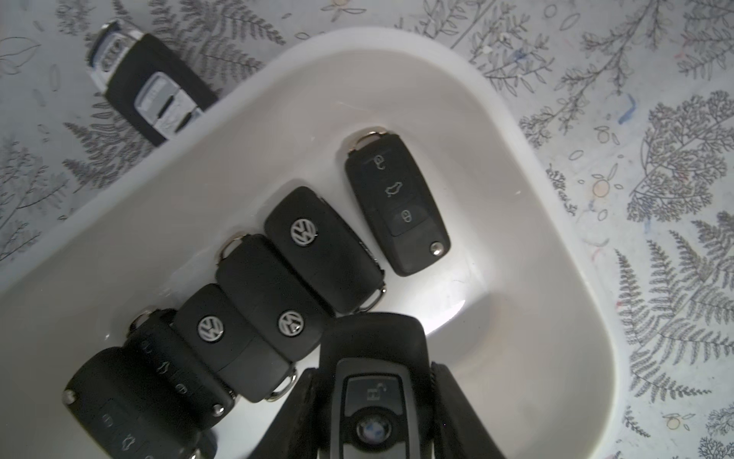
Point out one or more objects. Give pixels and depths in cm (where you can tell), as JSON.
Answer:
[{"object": "BMW fob", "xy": [374, 342], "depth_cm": 8.2}, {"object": "storage box", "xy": [457, 119]}, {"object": "silver-buttoned fob", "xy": [150, 91], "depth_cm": 12.3}]

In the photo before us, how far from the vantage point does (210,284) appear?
132 mm

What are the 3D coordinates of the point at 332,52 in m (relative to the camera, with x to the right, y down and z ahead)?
(-0.011, -0.047, 0.073)

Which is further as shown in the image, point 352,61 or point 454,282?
point 454,282

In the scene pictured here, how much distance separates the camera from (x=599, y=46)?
134 mm

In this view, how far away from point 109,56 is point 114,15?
0.03 m

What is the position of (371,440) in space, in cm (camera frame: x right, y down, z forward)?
(0.0, 5.5, 7.2)

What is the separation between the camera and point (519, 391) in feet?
0.39

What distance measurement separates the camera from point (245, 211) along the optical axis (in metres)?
0.14

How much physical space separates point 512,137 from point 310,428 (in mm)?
93

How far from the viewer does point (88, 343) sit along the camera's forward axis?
0.499ft

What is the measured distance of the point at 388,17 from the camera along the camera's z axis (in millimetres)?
133

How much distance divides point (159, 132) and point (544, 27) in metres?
0.20

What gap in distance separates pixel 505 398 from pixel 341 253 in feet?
0.33

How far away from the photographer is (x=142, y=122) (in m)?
0.13

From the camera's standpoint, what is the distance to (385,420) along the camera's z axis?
7.3cm

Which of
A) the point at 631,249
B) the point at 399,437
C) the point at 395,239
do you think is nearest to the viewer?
the point at 399,437

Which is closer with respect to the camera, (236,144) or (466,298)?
(236,144)
